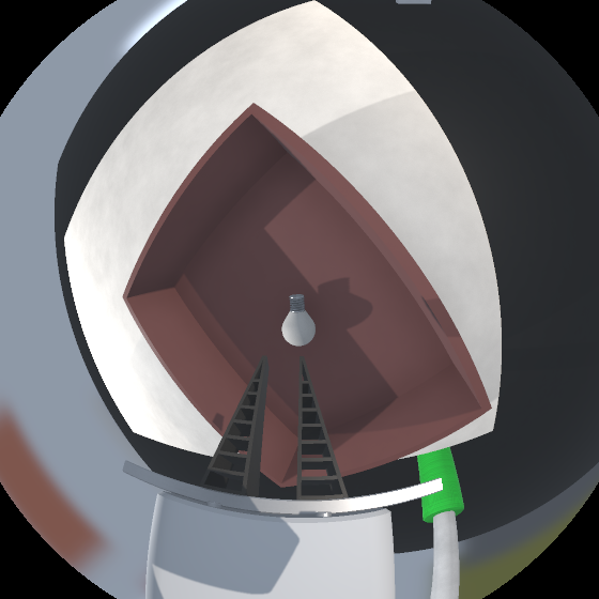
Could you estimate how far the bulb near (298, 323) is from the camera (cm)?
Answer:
19.0 centimetres.
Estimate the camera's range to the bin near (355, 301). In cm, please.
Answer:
19.9 centimetres.
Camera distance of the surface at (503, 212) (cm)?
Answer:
62.6 centimetres.
